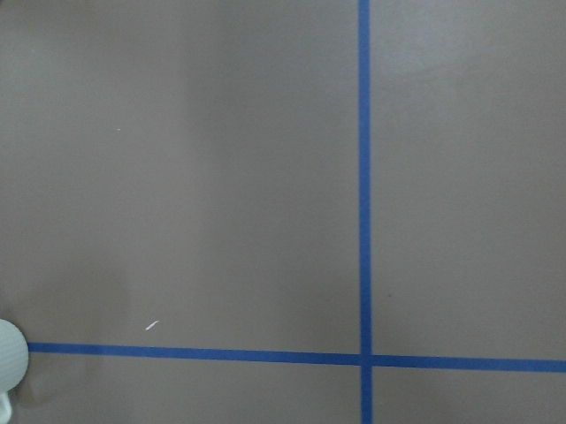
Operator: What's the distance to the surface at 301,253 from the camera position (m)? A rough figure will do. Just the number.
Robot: 0.37
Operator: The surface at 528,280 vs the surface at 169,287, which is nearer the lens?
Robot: surface at 528,280
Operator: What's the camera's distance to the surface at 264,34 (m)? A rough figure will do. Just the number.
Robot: 0.38
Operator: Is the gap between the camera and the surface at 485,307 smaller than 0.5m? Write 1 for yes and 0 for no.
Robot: 1
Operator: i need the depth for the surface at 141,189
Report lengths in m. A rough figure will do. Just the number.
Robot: 0.40
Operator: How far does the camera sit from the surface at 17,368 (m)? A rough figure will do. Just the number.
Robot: 0.40
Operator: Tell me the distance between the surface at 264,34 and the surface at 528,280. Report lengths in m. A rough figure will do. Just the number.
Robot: 0.32
